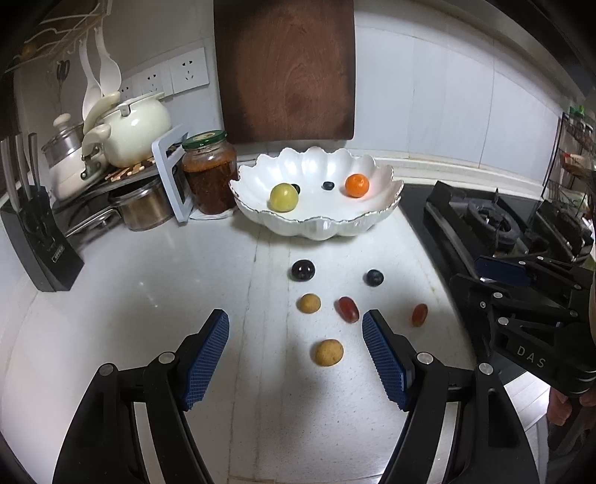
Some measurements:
What's the z-distance of point <361, 315> from the camera in millimeters? -> 241 millimeters
Give the depth of point <425, 165> relative to the camera. Answer in millimeters. -> 471 millimeters
distance from point <425, 165> to point <186, 283> in millimeters? -> 568 millimeters
